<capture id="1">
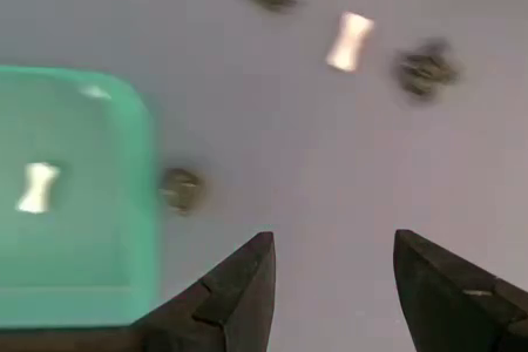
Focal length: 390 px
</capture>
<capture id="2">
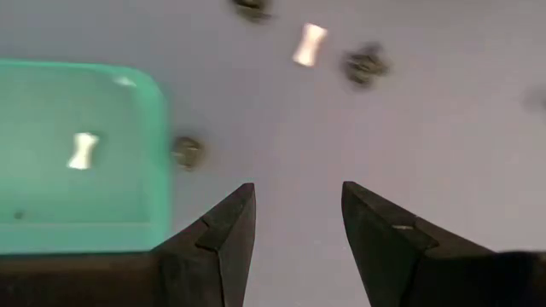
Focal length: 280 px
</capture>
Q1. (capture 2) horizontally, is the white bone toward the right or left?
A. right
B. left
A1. B.

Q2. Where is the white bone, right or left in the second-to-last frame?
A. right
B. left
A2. B.

